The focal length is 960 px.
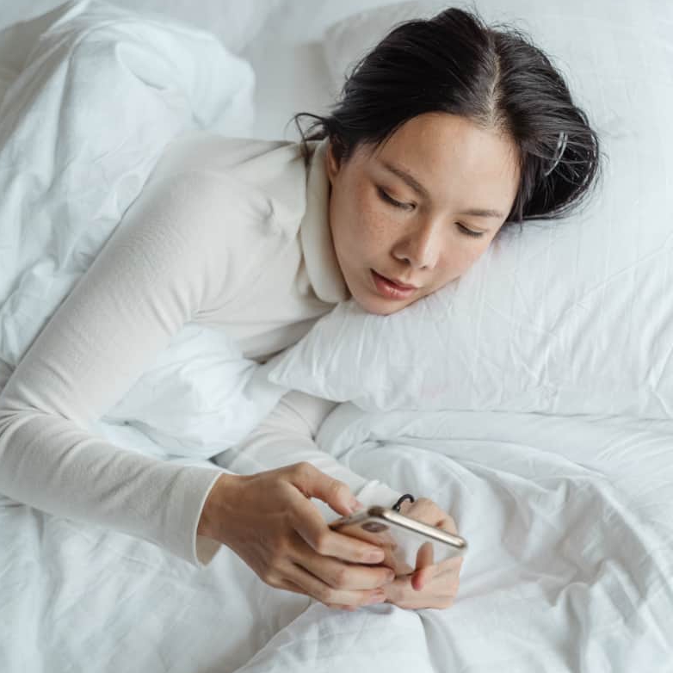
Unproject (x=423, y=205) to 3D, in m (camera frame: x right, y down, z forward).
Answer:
(0.09, -0.14, 1.02)

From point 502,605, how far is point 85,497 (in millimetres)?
432

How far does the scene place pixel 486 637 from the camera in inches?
37.0

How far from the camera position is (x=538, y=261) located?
3.67 feet

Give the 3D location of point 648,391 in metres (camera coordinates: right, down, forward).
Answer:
(0.36, 0.06, 1.13)

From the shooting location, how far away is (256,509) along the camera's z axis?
0.87m

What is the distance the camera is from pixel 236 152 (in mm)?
1157

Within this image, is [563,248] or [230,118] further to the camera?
[230,118]

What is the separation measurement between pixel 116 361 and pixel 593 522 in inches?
21.1

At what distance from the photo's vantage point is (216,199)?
1055mm

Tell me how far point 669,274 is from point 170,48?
705mm

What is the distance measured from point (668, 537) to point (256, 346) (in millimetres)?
545

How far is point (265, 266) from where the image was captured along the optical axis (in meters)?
1.13

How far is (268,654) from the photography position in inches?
34.6

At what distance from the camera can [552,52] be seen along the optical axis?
1237 millimetres

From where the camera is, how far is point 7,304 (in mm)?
1065

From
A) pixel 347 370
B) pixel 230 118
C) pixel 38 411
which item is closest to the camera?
pixel 38 411

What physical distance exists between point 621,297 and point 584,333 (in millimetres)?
60

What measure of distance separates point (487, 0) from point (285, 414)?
25.0 inches

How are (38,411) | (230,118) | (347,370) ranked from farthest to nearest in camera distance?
(230,118) > (347,370) > (38,411)

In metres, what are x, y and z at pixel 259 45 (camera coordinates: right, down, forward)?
(-0.13, -0.49, 1.62)

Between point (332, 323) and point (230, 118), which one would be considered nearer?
point (332, 323)
